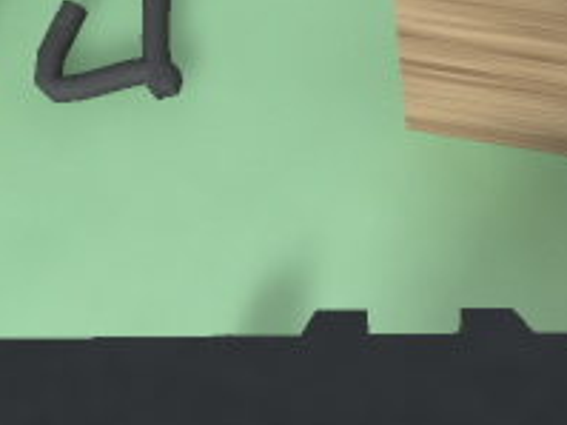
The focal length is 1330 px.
viewer distance to pixel (559,326) ... 233 millimetres
depth to pixel (257,55) ... 255 millimetres
depth at pixel (72,81) ... 252 millimetres
sensor-to-pixel (209,138) distance ... 251 millimetres
pixel (257,55) / pixel (559,326) distance ... 76 millimetres
